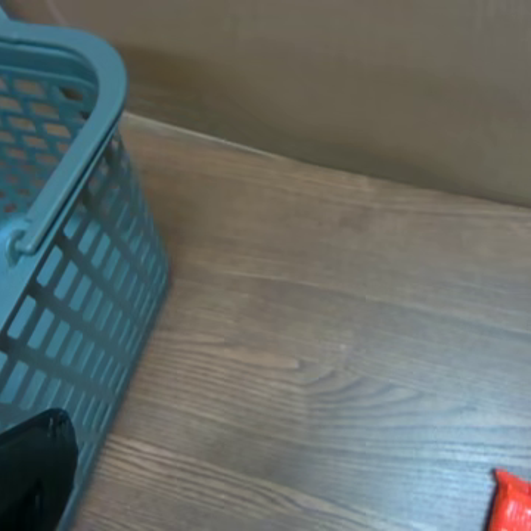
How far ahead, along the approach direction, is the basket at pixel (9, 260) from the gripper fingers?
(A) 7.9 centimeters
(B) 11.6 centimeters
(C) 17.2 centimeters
(C)
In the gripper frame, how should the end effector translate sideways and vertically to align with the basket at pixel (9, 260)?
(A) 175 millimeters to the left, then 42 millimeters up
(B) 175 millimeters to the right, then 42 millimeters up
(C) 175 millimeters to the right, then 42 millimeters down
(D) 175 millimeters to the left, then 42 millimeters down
(D)
